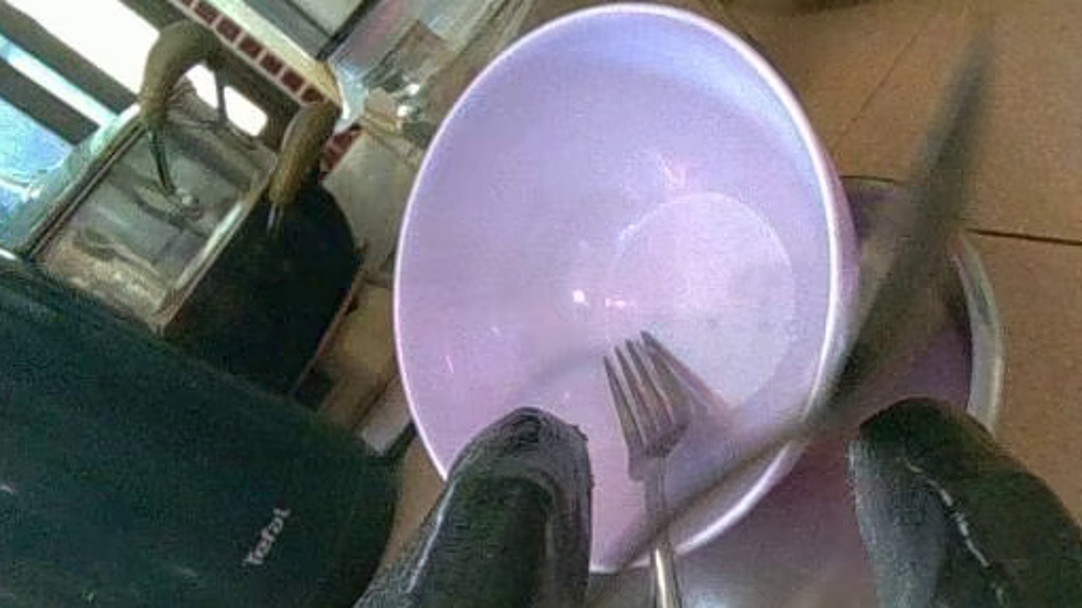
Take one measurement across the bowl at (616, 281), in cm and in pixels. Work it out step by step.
Real size ≈ 12.5 cm
Edge pixels: (464, 95), (746, 441)
Size in pixels = √((746 - 464)² + (441 - 95)²) = 446 px
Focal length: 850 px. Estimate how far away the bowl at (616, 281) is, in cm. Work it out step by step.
Distance = focal length × real size / size in pixels = 850 × 12.5 / 446 = 23.8 cm
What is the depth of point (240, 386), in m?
0.40
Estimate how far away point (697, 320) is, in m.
0.24
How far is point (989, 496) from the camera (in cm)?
7.4
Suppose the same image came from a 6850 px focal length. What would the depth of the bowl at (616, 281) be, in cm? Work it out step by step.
Distance = focal length × real size / size in pixels = 6850 × 12.5 / 446 = 192.0 cm
